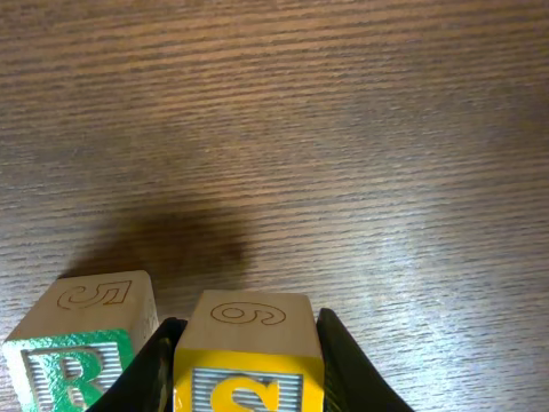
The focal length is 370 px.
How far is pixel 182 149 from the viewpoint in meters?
0.108

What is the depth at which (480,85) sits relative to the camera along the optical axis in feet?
0.383

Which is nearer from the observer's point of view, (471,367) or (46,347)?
(46,347)

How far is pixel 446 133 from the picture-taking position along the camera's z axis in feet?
0.390

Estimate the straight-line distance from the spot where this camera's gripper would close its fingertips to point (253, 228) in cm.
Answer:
3.5

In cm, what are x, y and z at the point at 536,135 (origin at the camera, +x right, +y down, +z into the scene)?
(8.2, -2.2, 12.4)

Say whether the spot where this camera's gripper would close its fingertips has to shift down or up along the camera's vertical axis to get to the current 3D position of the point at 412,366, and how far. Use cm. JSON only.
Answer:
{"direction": "down", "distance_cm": 2.6}

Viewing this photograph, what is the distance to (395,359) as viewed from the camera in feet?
0.459

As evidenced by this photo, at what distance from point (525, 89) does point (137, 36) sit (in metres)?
0.116

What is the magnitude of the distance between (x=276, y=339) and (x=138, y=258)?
5.7 centimetres

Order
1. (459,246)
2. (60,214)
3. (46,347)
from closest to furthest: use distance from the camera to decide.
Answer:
(46,347) < (60,214) < (459,246)

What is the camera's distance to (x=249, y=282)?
122 mm

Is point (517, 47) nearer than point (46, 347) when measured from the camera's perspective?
No

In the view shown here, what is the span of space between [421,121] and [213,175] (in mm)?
65

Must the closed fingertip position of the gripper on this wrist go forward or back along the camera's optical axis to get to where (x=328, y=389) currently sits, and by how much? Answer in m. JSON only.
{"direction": "back", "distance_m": 0.017}

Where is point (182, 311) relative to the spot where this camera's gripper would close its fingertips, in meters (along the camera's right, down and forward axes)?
(-0.021, 0.001, 0.027)

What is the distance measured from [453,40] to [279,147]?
0.192ft

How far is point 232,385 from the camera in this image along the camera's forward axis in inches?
2.92

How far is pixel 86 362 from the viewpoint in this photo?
8.5 cm

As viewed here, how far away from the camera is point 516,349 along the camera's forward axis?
146 mm

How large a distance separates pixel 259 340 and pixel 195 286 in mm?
48

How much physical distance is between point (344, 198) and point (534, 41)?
71 millimetres

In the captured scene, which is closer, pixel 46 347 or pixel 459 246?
pixel 46 347

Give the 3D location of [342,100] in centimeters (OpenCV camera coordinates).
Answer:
(2.0, -3.1, 11.1)

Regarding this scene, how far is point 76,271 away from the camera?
11.2cm

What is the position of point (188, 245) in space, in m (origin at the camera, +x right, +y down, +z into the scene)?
(-0.027, 0.012, 0.116)

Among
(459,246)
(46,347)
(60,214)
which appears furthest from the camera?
(459,246)
